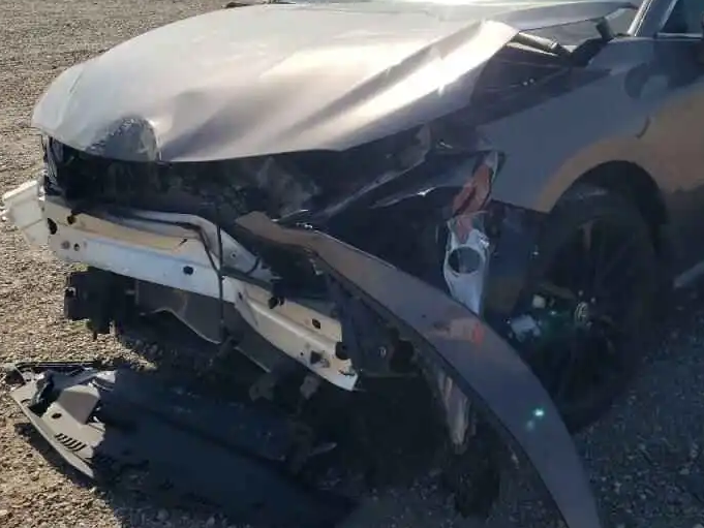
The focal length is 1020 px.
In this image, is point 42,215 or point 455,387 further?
point 42,215

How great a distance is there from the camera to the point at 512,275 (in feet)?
9.33

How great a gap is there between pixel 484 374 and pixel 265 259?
68 cm

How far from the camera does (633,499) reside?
9.94 ft

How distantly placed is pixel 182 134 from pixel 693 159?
1748 mm

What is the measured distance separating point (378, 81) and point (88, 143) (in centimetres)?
85

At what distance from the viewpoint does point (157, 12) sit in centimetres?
1287

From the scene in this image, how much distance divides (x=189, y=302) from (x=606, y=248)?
1.32 meters

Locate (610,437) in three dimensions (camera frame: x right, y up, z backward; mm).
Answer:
(850, -573, -3331)

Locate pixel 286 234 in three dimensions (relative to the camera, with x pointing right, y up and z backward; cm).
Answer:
(-16, 8, -266)

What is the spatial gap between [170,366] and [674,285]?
6.13ft

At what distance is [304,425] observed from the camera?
3052mm

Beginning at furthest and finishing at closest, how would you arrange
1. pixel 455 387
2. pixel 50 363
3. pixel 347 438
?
1. pixel 50 363
2. pixel 347 438
3. pixel 455 387

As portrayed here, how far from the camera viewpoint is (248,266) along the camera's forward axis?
9.31 ft

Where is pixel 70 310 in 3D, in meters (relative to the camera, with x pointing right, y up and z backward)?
(-0.94, -0.15, -3.59)

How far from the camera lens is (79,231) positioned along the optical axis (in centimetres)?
325

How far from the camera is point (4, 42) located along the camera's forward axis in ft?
36.7

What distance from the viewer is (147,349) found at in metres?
4.07

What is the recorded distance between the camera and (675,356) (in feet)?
12.5

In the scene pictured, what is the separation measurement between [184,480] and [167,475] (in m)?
0.06

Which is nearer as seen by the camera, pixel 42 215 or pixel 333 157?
pixel 333 157

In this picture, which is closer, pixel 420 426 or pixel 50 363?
pixel 420 426

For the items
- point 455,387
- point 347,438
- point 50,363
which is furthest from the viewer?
point 50,363
